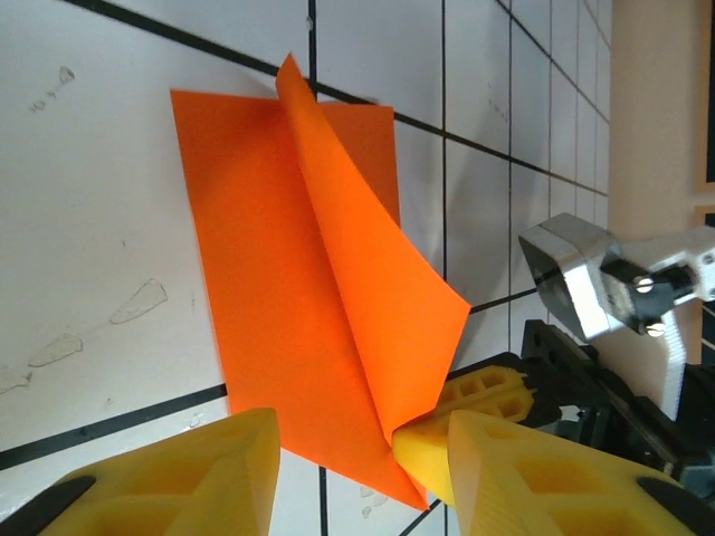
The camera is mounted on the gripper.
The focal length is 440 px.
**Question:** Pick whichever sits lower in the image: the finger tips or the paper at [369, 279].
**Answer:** the finger tips

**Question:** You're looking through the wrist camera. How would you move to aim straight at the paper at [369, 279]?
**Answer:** right by 3 millimeters, up by 8 millimeters

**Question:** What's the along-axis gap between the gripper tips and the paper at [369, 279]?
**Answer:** 55 millimeters

